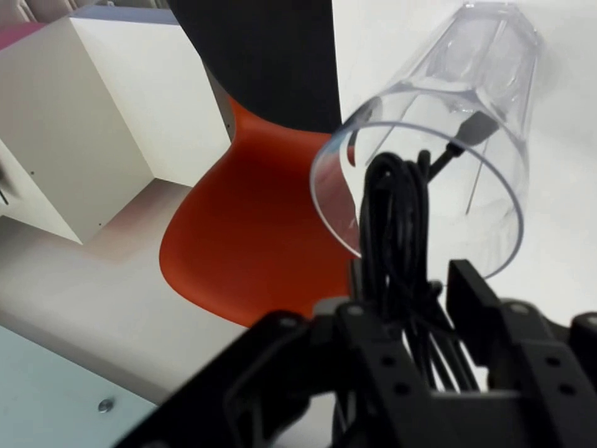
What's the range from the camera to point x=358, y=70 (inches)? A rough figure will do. 13 in
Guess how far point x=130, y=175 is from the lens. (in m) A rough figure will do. 1.26 m
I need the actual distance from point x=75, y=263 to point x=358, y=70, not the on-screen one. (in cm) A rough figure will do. 111 cm
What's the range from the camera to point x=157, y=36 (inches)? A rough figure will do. 36 in
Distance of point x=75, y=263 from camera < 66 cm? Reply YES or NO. NO
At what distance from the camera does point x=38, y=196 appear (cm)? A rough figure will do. 108 cm
